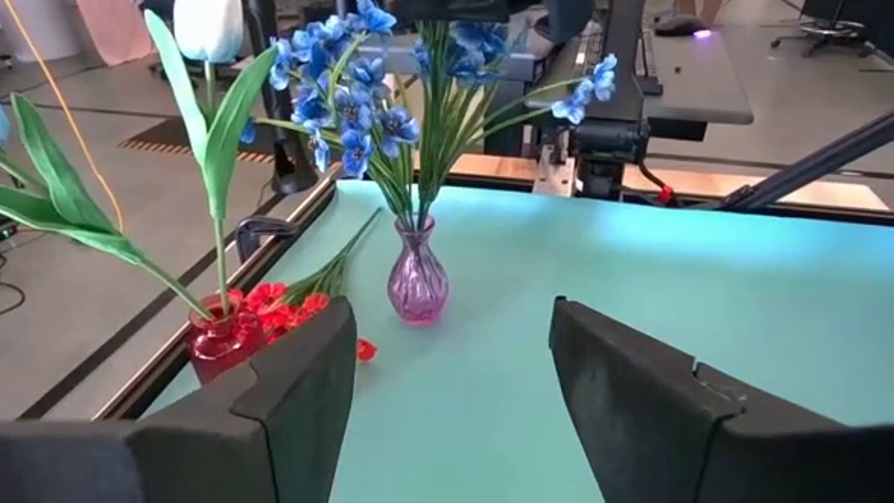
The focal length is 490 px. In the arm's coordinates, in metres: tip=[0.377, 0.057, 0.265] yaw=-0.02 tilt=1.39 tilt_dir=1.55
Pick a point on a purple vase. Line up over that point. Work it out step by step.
Purple vase: at (418, 277)
Going straight down, the gripper lands: below the picture
Error right in the picture ≈ -0.012 m
Error up in the picture ≈ 0.295 m
Picture right, in the arm's axes = (cos(yaw), sin(yaw)) = (cos(-0.02), sin(-0.02)) = (1.000, -0.020)
Picture up, in the arm's axes = (-sin(yaw), cos(yaw)) = (0.020, 1.000)
Move = error right · picture right + error up · picture up = -0.012 · (1.000, -0.020) + 0.295 · (0.020, 1.000) = (-0.006, 0.295) m
Target = tip + move = (0.377, 0.057) + (-0.006, 0.295) = (0.371, 0.352) m
Length of the move = √((-0.006)² + 0.295²) = 0.295 m
Already lined up (within 0.02 m)? 0.295 ≥ 0.02, so no
